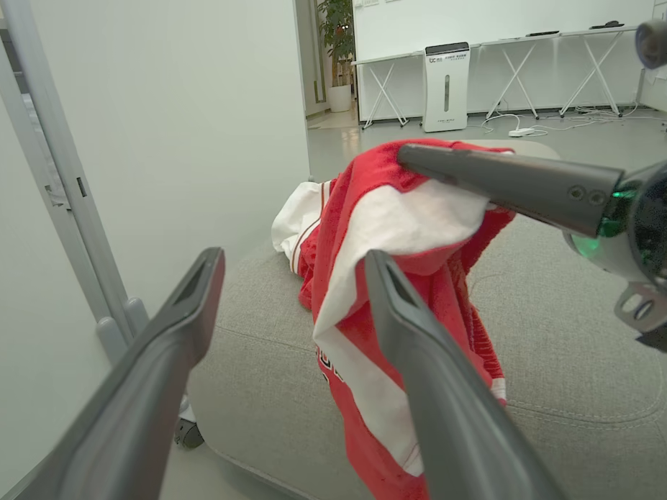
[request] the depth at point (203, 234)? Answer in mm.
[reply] 865 millimetres
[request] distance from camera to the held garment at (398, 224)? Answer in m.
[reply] 0.145 metres
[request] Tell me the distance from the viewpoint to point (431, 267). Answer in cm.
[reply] 15.2 centimetres
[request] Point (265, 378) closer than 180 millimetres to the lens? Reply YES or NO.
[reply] NO
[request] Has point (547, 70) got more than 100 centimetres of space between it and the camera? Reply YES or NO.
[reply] YES
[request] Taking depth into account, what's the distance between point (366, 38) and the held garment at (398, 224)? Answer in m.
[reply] 4.055 metres
